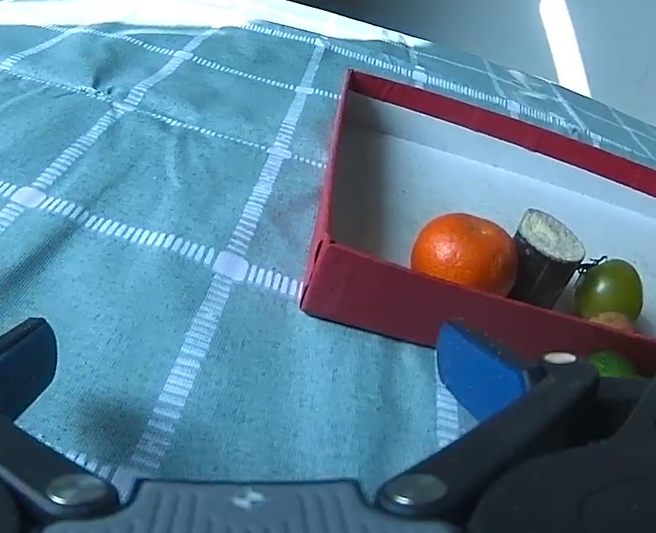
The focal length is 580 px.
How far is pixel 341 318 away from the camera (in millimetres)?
214

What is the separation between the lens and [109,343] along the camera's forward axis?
0.575 feet

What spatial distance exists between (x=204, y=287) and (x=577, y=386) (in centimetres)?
14.8

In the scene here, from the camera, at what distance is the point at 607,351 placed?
0.204 metres

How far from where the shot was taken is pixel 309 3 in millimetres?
1170

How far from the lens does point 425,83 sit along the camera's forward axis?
474 millimetres

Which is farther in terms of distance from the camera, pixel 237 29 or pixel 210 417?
pixel 237 29

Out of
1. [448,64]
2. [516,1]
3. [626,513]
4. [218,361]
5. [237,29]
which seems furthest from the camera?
[516,1]

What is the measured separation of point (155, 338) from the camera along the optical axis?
0.183 meters

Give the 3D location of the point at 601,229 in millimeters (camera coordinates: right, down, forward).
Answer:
(176, -18, 342)

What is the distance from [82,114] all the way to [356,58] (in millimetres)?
261

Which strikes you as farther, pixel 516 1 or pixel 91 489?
pixel 516 1

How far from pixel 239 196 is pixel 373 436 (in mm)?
132

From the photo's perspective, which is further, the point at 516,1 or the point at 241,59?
the point at 516,1

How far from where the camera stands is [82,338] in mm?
174

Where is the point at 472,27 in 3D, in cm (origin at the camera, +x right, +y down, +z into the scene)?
(30.9, -47.5, 109.0)

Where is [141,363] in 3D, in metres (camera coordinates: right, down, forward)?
(-0.057, 0.031, 0.174)

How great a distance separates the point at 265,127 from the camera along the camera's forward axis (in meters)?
0.326

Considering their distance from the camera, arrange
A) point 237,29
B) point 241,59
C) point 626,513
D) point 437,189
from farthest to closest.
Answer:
point 237,29 → point 241,59 → point 437,189 → point 626,513

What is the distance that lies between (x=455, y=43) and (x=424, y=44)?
585 millimetres

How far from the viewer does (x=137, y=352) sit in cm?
17.7

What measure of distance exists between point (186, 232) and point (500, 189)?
0.200m
